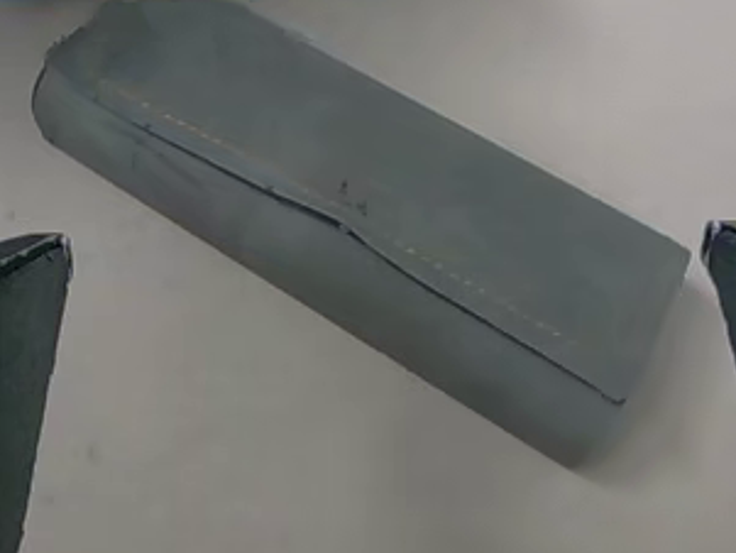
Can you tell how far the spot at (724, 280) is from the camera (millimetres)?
104 millimetres
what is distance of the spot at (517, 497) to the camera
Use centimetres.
21.3 centimetres
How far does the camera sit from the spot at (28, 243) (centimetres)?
9.6 centimetres
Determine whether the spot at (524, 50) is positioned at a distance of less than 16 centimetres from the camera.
No
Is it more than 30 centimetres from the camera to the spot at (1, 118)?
No
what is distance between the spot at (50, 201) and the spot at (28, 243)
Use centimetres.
14.8 centimetres
